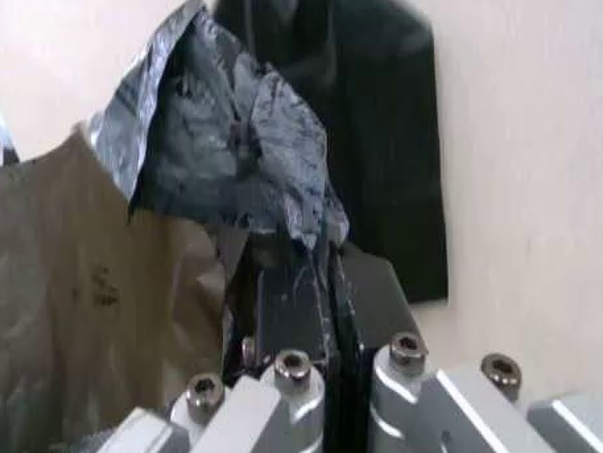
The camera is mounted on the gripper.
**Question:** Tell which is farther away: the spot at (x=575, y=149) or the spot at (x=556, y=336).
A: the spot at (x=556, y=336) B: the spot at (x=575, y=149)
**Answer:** A

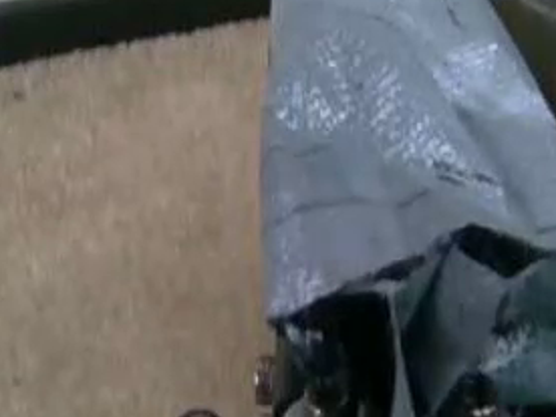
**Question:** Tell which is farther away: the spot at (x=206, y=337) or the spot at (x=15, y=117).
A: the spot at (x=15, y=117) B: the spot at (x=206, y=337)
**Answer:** A

